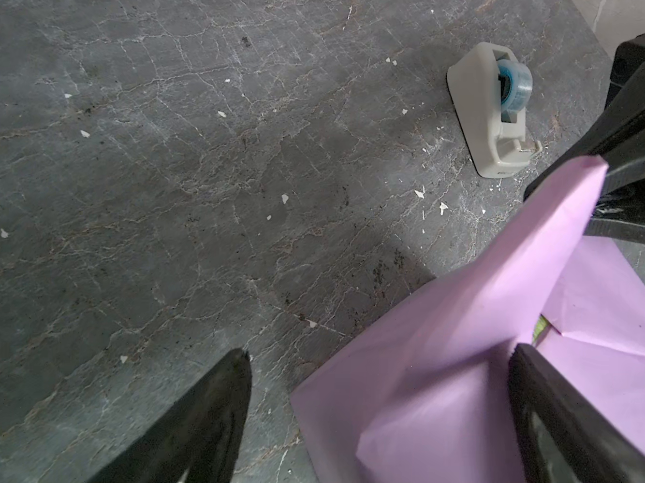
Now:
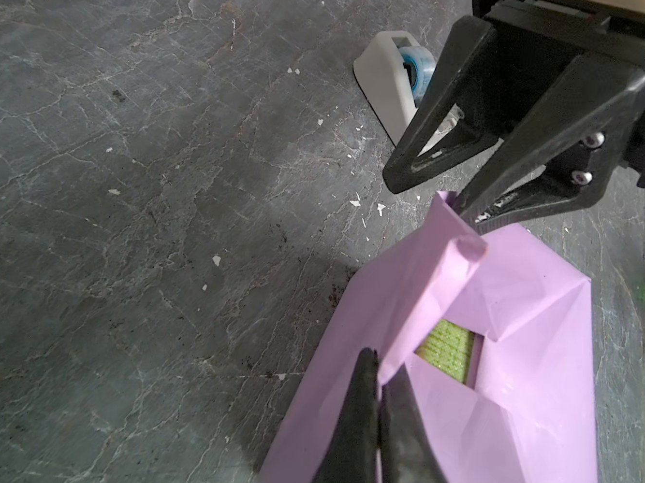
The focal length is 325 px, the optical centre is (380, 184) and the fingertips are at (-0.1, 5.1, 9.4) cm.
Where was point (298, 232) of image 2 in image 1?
[359, 201]
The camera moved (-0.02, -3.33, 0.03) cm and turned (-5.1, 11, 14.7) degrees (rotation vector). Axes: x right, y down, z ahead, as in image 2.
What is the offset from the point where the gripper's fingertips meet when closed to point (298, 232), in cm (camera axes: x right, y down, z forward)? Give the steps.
Same point in image 1: (359, 201)
Lens distortion: small
Corrected for the turn = (359, 201) rotated by (5.1, -11, -14.7) degrees = (297, 185)
Parallax in y = 185 − 232 = -47 px
Pixels from centre = 185 − 184 = 1 px
Depth = (focal length × move down − pixels from centre × move ahead) ÷ parallax = (325 × (-3.33) − 1 × 0.03) ÷ (-47) = (-1082.25 − 0.03) ÷ (-47) = -1082.28 ÷ (-47) = 23.0 cm
Right of the camera ≈ -5.8 cm
Down from the camera ≈ 3.2 cm
From the fingertips = (right, down, depth) − fingertips = (-5.8, 3.2, 23.0) − (-0.1, 5.1, 9.4) = (-5.7, -1.9, 13.6) cm
Between the fingers? no
